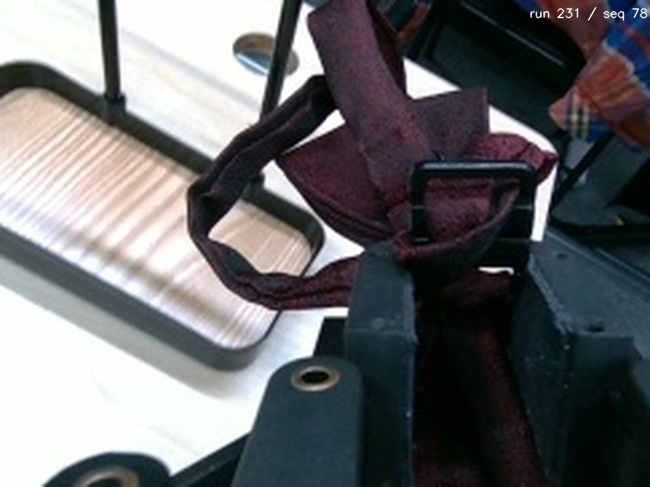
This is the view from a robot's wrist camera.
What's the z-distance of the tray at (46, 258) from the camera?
296 mm
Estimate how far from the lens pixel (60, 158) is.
344 mm
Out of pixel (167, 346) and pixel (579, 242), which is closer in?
pixel (167, 346)
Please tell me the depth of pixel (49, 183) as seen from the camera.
334 mm
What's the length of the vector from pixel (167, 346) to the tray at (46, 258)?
69 mm
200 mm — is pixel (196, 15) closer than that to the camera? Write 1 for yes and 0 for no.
0
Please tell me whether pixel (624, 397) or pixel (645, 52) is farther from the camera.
pixel (645, 52)
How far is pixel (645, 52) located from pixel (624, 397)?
942 mm
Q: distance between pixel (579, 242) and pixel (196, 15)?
1137 mm
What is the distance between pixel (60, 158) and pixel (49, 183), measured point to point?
17 mm
